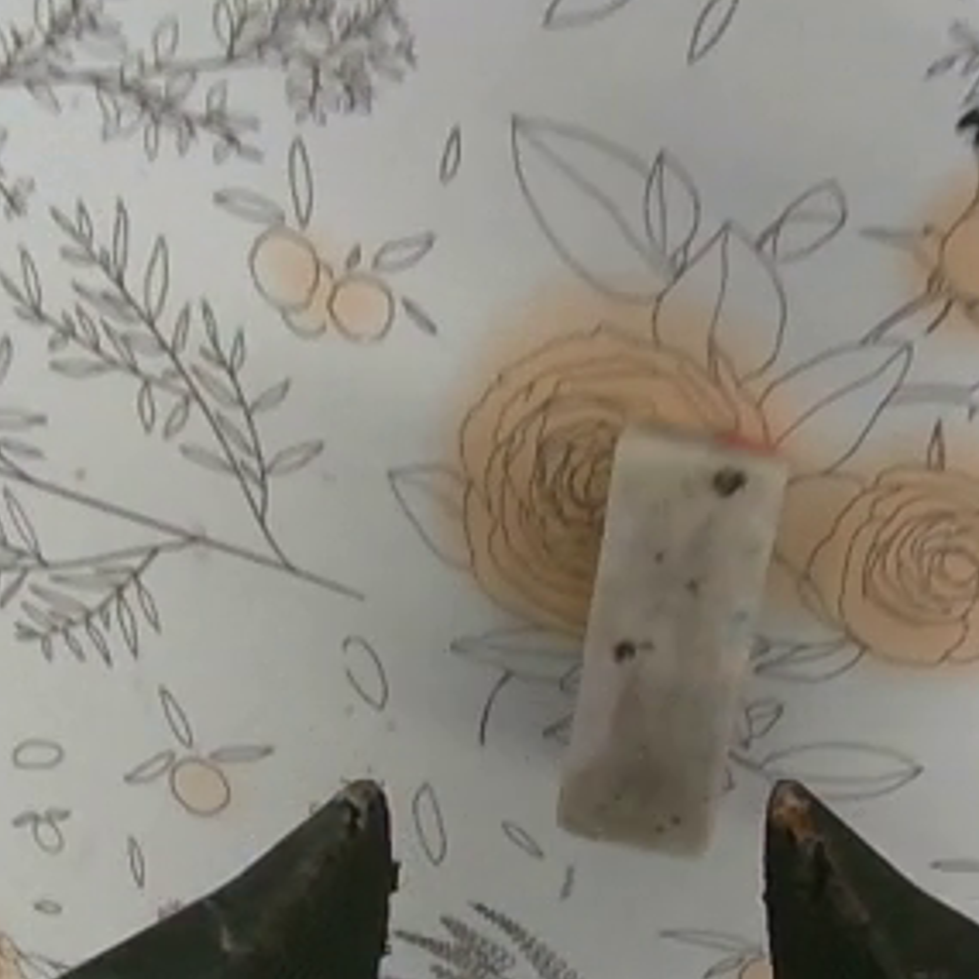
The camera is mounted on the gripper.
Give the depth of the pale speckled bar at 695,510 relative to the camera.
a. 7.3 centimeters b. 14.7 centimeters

b

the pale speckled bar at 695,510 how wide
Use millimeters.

19 millimeters

